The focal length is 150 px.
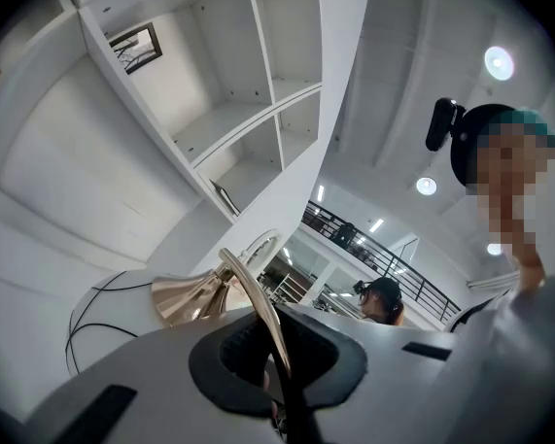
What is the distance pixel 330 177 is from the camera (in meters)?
5.807

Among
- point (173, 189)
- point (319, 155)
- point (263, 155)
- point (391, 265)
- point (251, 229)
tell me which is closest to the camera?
point (173, 189)

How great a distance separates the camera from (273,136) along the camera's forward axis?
501mm

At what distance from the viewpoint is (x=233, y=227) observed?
584 millimetres

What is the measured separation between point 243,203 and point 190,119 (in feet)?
1.239

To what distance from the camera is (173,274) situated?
49.5 cm

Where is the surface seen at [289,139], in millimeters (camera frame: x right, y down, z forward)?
(65, -449, 744)

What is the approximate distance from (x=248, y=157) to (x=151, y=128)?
1.632 feet

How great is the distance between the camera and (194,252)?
52.9 cm

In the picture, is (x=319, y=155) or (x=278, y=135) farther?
(x=319, y=155)

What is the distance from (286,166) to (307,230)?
3.564 m

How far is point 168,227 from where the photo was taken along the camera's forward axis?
0.574 m

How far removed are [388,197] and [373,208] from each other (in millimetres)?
701

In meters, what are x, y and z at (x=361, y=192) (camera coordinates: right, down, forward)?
(3.328, -1.190, 5.409)

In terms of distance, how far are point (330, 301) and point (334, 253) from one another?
50.36 inches

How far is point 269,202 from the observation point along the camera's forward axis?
1.173 m

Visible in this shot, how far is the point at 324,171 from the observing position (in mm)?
5857

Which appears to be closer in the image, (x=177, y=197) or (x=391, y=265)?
(x=177, y=197)

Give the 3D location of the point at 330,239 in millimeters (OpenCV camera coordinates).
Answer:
(1616, 518, 4272)

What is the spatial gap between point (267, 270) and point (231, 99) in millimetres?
5971

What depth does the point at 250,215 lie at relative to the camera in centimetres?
103.3

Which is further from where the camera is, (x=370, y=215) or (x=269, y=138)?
(x=370, y=215)

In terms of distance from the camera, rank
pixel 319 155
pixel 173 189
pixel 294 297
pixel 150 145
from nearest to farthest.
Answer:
pixel 150 145, pixel 173 189, pixel 319 155, pixel 294 297
